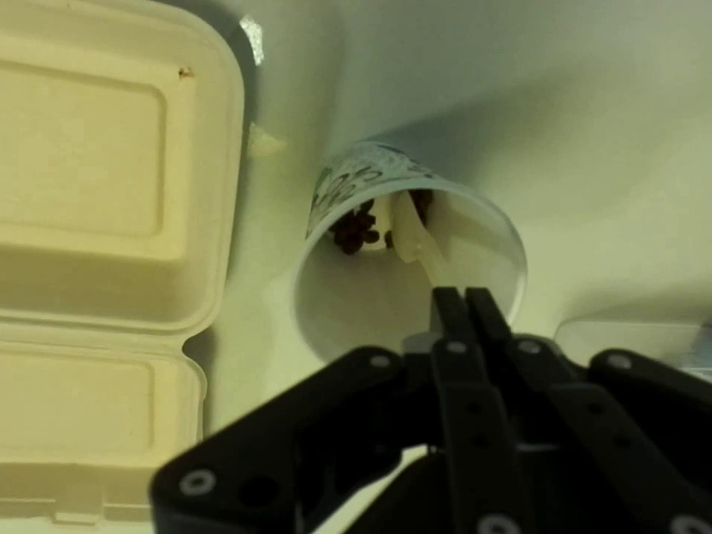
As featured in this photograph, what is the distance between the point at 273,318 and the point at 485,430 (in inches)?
9.65

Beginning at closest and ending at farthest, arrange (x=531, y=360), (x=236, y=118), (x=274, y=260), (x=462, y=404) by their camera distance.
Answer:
(x=462, y=404), (x=531, y=360), (x=236, y=118), (x=274, y=260)

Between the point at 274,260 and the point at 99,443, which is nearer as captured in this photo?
the point at 274,260

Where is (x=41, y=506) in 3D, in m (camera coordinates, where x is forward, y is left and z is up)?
(0.339, 0.195, -0.149)

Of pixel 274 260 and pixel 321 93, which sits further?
pixel 274 260

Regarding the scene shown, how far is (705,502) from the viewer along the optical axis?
0.074 metres

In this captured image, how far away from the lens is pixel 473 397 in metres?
0.100

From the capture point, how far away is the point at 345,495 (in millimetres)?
113

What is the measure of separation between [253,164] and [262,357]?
12.3 centimetres

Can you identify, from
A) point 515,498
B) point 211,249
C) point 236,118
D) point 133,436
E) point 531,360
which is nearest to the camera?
point 515,498

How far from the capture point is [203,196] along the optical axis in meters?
0.262

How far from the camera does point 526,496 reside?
74mm

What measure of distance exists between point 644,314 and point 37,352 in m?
0.377

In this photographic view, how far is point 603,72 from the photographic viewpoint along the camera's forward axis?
281 millimetres

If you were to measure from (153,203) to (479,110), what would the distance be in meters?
0.176

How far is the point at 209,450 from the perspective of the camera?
9.2cm

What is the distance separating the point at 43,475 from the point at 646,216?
1.340 feet

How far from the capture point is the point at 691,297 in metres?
0.356

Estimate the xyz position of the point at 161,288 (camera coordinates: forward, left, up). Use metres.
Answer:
(0.290, 0.103, -0.011)

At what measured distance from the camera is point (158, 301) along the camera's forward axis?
283 mm

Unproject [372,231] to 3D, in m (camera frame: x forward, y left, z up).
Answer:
(0.291, -0.009, 0.019)

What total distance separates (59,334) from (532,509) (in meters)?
0.259

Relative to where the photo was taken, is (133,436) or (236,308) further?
(133,436)
